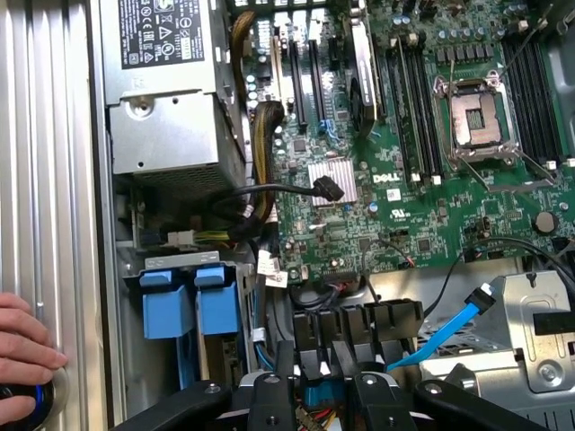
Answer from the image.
the blue-framed disk at (322, 394)-to-spot at (86, 212) depth gap: 0.223 m.
which nearer the spot at (323, 91) or the spot at (398, 359): The spot at (398, 359).
depth reading for the spot at (491, 120): 0.358 m.
